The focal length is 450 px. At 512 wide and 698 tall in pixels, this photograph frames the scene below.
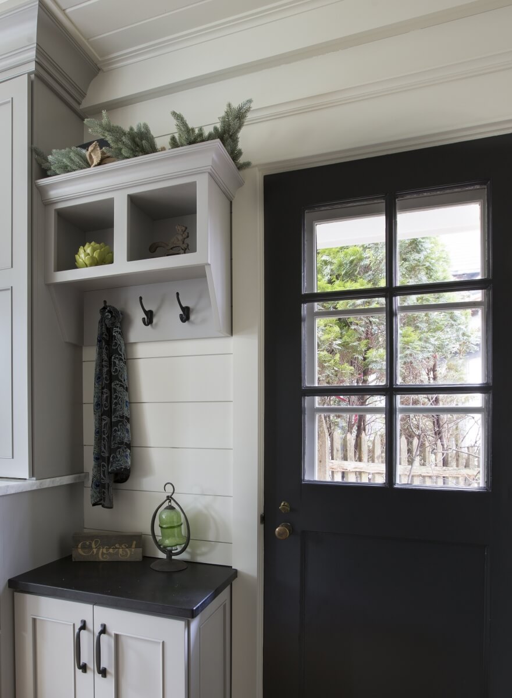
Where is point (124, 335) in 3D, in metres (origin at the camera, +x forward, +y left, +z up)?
(1.70, 0.50, 0.05)

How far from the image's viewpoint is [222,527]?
1.54m

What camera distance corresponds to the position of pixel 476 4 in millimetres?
1310

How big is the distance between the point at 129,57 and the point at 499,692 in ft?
7.85

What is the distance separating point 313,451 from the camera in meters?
1.49

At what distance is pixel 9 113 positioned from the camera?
1601mm

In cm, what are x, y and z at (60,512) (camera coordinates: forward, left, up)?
(165, 71, -60)

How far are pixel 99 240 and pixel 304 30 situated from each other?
104 cm

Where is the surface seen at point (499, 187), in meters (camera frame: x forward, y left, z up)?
(1.33, -0.71, 0.48)

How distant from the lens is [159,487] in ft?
5.39

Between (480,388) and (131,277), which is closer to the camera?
(480,388)

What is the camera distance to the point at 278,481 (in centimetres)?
150

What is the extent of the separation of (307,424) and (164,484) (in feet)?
1.85

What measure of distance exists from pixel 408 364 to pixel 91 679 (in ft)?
4.37

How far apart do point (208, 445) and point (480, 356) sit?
36.3 inches

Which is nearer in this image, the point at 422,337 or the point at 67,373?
the point at 422,337

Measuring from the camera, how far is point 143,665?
50.3 inches

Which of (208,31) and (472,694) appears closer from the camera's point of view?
(472,694)

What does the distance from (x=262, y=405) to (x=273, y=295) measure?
375mm

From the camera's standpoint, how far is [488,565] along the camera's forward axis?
4.22 feet

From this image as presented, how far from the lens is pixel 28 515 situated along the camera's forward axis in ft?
4.96
